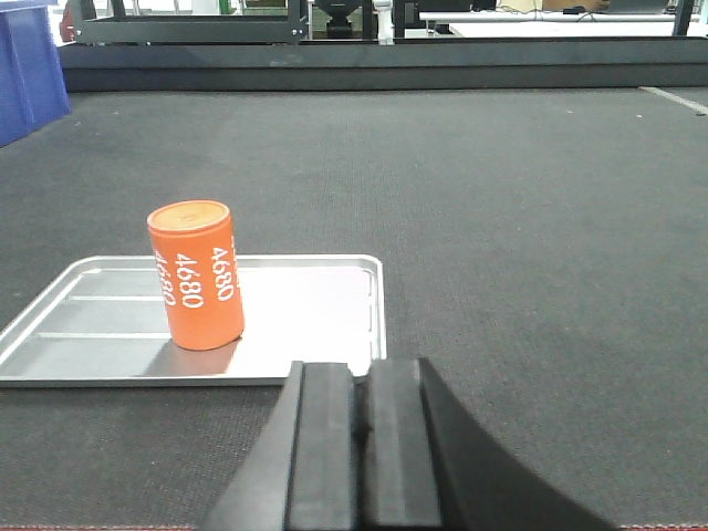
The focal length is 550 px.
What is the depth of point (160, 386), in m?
0.307
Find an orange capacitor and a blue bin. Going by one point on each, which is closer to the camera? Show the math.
Orange capacitor: pixel (190, 231), depth ≈ 30.4 cm
Blue bin: pixel (33, 91), depth ≈ 76.2 cm
Compare the depths: 30.4 < 76.2
Answer: orange capacitor
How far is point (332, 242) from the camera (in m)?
0.468
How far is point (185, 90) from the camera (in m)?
1.005
